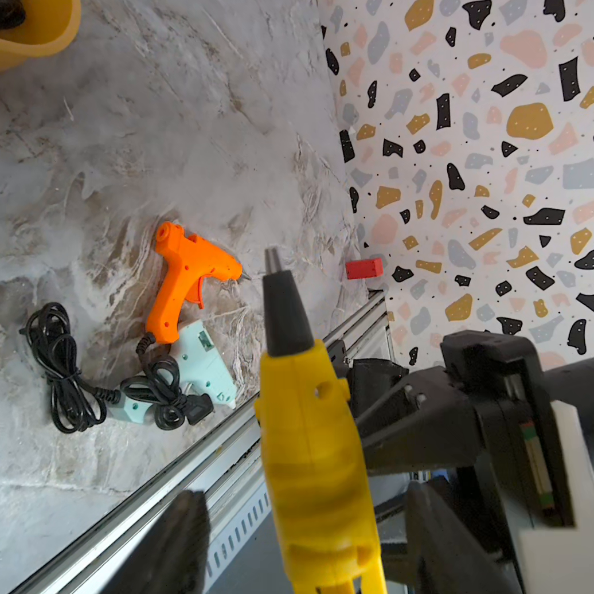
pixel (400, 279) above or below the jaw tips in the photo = Above.
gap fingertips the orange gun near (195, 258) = 32.0 cm.
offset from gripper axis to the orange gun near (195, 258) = Left: 11.3 cm and down: 6.1 cm.
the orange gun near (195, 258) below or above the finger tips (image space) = Above.
